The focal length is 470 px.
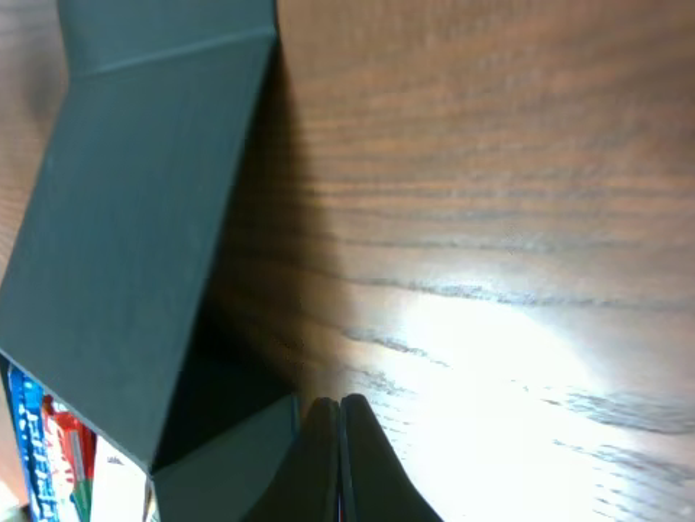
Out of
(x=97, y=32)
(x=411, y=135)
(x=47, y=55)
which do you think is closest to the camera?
(x=411, y=135)

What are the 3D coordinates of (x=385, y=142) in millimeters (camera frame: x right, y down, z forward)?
(14, -43, 170)

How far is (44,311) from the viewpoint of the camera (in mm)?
246

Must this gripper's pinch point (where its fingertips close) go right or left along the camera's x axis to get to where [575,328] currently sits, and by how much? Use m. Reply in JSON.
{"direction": "right", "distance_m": 0.072}

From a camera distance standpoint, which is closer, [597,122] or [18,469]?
[597,122]

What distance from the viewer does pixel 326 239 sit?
0.650 feet

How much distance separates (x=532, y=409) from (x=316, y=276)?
99mm

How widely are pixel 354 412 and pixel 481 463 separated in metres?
0.116

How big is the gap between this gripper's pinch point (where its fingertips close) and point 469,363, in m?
0.088

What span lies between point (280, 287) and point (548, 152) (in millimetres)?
133

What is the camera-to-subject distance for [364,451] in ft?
0.226

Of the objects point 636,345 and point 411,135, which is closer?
point 636,345

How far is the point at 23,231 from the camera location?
286 mm

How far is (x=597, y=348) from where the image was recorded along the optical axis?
14.1cm

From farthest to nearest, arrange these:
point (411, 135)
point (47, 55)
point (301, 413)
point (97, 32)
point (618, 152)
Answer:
point (47, 55) → point (97, 32) → point (301, 413) → point (411, 135) → point (618, 152)

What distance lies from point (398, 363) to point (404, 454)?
0.138 ft

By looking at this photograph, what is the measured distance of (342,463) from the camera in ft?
0.236

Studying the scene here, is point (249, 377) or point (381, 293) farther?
point (249, 377)

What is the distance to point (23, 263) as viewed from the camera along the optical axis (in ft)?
0.898

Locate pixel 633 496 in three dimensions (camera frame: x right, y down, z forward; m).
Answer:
(0.087, 0.072, 0.145)

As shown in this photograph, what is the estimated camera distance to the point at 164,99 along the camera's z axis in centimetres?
21.8

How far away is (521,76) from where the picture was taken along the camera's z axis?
13.7 cm

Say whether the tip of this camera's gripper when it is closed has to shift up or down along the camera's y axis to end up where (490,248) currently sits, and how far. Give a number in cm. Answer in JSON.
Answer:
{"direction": "up", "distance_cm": 3.8}

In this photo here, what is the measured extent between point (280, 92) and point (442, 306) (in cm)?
11.0

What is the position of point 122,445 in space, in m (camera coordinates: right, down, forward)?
(-0.089, 0.073, 0.183)

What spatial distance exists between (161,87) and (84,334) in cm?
12.3

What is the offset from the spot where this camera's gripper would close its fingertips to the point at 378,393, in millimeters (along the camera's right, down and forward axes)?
(16, 22, 105)
